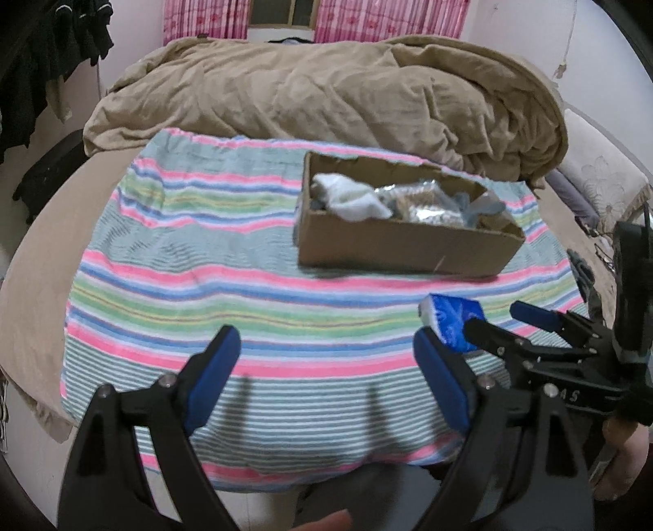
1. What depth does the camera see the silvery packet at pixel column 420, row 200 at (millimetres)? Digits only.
237
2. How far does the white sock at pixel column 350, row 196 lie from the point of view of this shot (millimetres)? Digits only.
177
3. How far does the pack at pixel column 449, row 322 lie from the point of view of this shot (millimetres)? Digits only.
194
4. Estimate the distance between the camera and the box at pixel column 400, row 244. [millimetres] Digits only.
218
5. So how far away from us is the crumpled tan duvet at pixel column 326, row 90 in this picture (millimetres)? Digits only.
385
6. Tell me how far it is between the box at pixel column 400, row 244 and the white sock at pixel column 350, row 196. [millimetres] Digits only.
72
